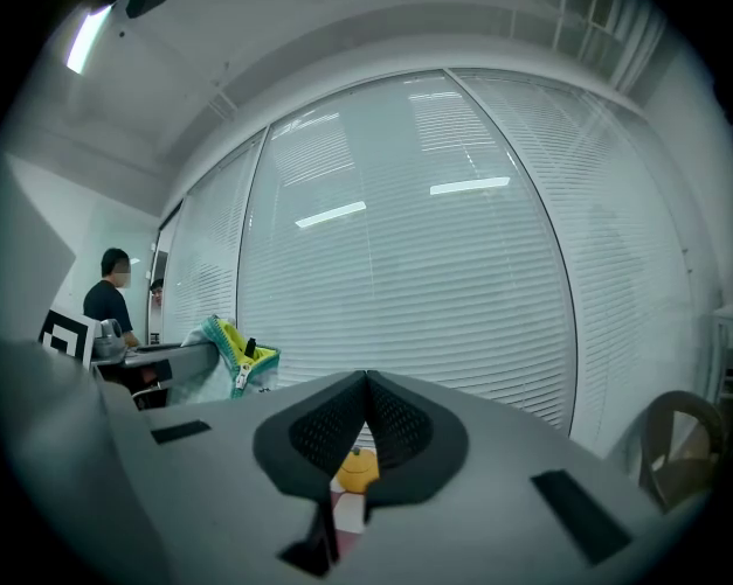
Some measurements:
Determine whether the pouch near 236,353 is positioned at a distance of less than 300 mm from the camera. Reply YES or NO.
YES
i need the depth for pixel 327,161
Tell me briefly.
578 mm, roughly.
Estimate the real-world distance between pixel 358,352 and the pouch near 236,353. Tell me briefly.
338 mm
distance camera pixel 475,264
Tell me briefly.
It's about 398 mm away.
